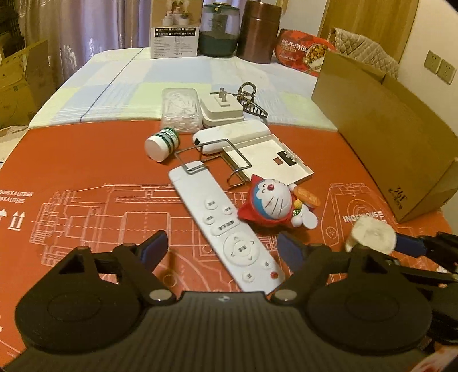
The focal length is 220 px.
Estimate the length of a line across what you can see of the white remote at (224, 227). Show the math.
True size: about 3.3 cm
Edges: (208, 241), (238, 218)
Size in pixels = sqrt((238 - 208)^2 + (241 - 218)^2) = 38 px
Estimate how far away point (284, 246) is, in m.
0.13
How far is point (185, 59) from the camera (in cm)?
49.9
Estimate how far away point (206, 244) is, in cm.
18.6
